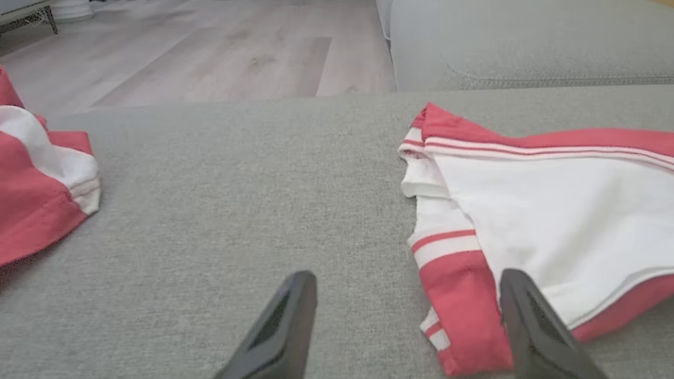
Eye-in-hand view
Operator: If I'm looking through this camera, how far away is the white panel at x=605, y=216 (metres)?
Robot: 0.191 m
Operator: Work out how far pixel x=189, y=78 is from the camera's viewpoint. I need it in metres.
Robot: 1.829 m
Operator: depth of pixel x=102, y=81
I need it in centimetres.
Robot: 187.0 cm
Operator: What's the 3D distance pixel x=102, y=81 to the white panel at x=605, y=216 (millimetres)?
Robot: 1976 mm
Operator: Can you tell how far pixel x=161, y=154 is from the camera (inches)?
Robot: 13.4 in
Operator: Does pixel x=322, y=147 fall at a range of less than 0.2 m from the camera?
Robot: No
